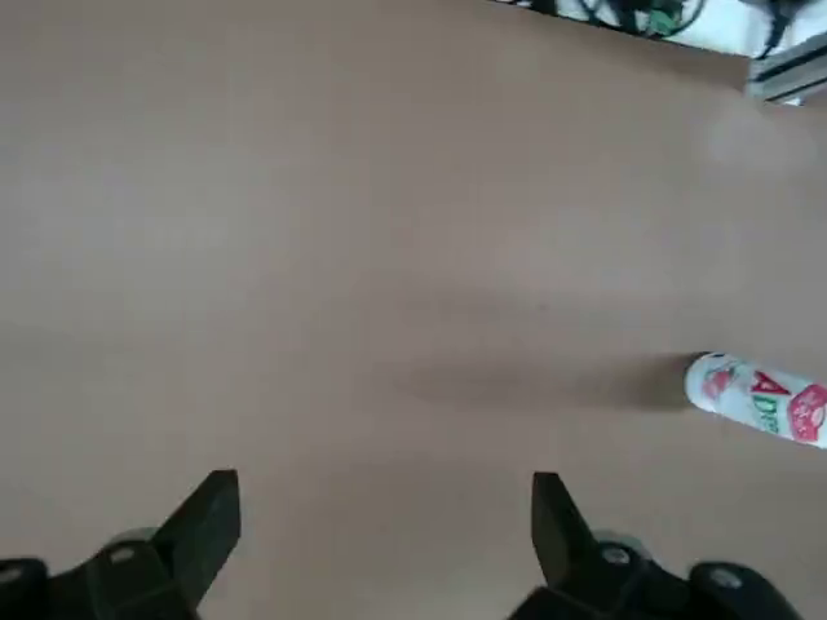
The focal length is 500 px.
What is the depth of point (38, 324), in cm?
46.3
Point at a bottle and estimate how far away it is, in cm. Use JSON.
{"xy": [779, 403], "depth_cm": 45.8}
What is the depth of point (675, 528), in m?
0.597
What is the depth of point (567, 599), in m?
0.078
